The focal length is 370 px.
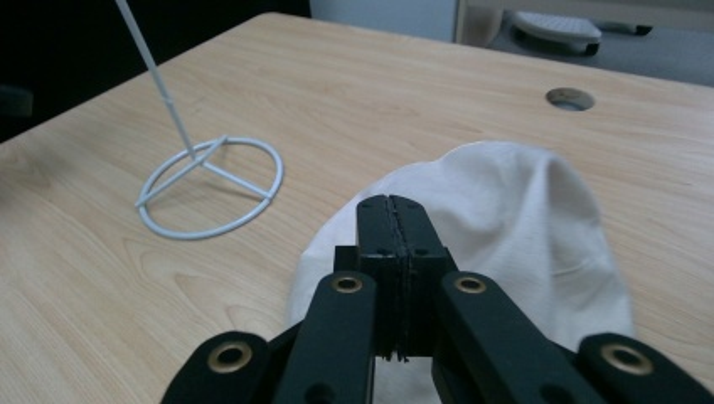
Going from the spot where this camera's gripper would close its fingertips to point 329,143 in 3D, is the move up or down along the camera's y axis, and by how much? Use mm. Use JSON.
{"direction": "up", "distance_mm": 67}

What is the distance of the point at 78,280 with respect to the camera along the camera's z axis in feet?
0.934

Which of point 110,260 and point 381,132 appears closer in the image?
point 110,260

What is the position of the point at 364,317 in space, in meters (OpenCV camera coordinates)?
(0.001, 0.020, 0.062)

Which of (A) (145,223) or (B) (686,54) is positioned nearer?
(A) (145,223)

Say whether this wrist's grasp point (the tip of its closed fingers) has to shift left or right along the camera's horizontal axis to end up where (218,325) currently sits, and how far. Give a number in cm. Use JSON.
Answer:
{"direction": "left", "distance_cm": 10.3}

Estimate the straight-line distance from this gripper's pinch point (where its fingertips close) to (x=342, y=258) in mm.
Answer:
25

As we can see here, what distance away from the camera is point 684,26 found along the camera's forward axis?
1032 mm

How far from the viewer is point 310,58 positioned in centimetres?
53.2

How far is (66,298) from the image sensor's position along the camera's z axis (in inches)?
10.76

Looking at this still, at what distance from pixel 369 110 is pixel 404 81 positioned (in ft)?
0.249

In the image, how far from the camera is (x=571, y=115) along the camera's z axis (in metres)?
0.383

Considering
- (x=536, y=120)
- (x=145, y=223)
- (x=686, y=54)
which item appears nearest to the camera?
(x=145, y=223)

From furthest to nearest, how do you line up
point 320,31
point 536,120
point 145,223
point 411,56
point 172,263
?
point 320,31, point 411,56, point 536,120, point 145,223, point 172,263

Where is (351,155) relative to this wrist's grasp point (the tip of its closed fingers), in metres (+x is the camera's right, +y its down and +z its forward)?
(-0.014, -0.052, 0.253)

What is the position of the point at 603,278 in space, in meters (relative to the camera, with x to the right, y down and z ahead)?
(0.149, 0.046, 0.219)

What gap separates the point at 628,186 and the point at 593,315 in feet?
0.505

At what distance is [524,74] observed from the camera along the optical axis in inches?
17.71

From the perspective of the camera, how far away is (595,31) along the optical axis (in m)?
1.520

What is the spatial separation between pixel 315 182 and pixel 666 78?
5.460ft

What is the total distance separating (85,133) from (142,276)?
265mm

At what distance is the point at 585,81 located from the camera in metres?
0.428

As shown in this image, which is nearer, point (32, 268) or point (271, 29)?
point (32, 268)

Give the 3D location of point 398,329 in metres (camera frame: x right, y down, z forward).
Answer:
(0.009, 0.029, 0.083)

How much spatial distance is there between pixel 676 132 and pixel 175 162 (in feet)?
1.634

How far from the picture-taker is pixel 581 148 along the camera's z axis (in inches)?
13.58

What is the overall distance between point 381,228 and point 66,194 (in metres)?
0.397
